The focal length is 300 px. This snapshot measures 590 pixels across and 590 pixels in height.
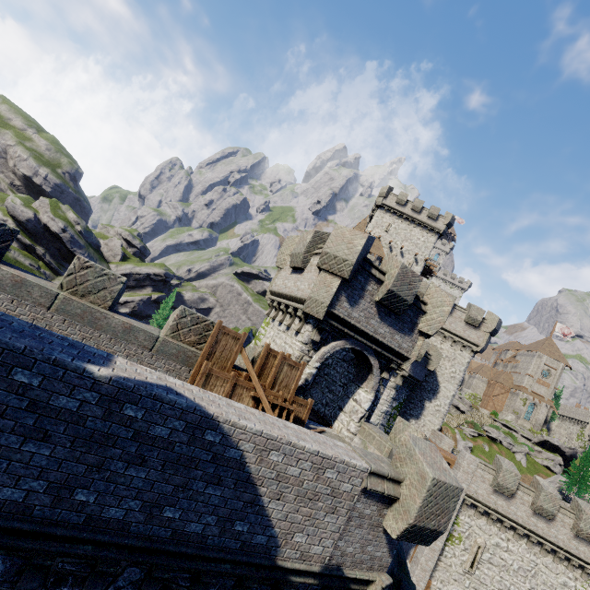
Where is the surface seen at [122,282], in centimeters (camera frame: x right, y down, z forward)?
(-498, -36, 849)

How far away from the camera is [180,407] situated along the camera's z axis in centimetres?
528

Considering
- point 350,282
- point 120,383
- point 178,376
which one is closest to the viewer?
point 120,383

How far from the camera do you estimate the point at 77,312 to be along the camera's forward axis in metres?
7.89

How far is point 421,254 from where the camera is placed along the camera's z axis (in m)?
43.8

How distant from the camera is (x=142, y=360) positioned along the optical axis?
8617 mm

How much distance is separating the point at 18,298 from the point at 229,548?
7.65 m

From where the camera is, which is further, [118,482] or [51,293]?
[51,293]

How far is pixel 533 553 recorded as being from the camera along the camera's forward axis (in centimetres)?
2156

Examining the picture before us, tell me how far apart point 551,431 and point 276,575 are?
89238mm

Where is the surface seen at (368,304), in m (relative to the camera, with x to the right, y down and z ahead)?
(2.93, 0.39, 11.79)

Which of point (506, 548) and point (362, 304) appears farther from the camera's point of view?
point (506, 548)

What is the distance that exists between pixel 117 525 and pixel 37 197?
3353 inches

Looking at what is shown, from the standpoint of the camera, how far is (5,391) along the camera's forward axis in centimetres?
430

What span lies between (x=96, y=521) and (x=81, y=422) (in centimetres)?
176

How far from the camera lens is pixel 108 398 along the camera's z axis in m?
4.82

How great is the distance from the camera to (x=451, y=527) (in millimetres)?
22141

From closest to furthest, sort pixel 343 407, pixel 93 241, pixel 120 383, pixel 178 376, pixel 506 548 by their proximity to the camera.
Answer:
pixel 120 383
pixel 178 376
pixel 343 407
pixel 506 548
pixel 93 241

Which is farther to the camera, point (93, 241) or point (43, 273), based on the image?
point (93, 241)

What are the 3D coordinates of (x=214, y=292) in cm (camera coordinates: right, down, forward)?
(-2051, -59, 7500)

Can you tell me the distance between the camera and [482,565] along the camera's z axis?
21641mm

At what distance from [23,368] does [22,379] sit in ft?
0.55

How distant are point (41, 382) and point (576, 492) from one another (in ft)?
204
